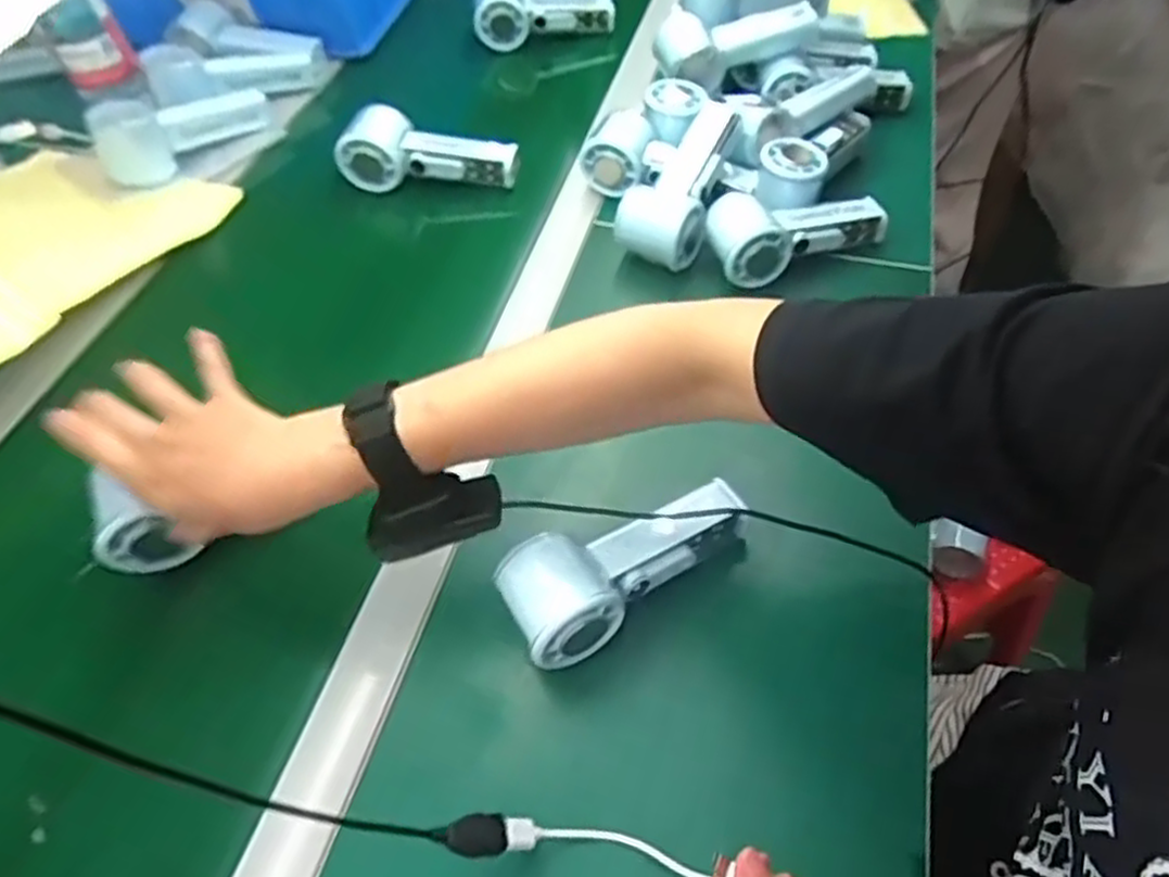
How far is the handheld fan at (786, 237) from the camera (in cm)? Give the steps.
Endpoints: (705, 232), (884, 238)
Real size ≈ 14.7 cm
Size in pixels = √((884 - 705)² + (238 - 232)²) = 179 px
Focal length ≈ 800 px
Depth = focal length · real size / size in pixels = 800 · 14.7 / 179 = 65.7 cm
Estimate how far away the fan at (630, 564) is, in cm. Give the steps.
Endpoints: (510, 615), (746, 505)
Real size ≈ 15.4 cm
Size in pixels = √((746 - 510)² + (615 - 505)²) = 260 px
Depth = focal length · real size / size in pixels = 800 · 15.4 / 260 = 47.4 cm
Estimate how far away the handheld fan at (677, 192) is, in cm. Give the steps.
Endpoints: (711, 101), (661, 266)
Real size ≈ 14.7 cm
Size in pixels = √((711 - 661)² + (266 - 101)²) = 172 px
Depth = focal length · real size / size in pixels = 800 · 14.7 / 172 = 68.4 cm
